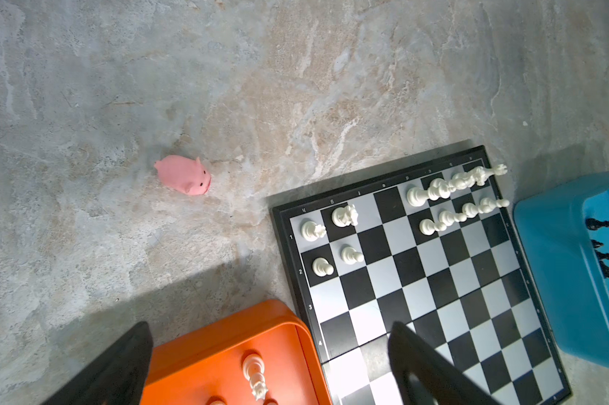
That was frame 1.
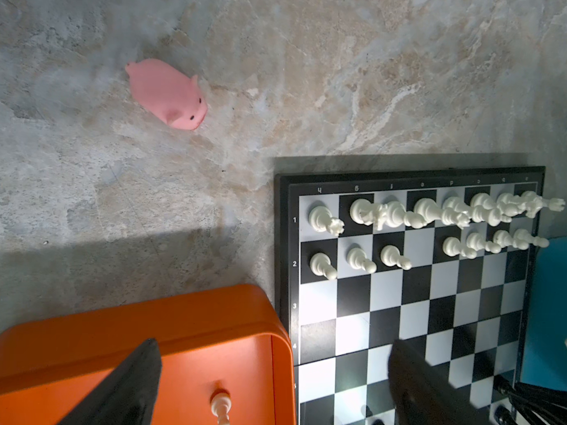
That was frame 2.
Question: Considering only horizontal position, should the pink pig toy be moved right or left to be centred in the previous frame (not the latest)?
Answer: right

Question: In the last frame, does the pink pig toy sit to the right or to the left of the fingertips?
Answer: left

